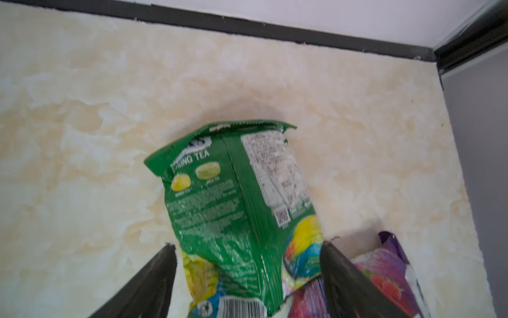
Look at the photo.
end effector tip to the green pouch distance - 3 centimeters
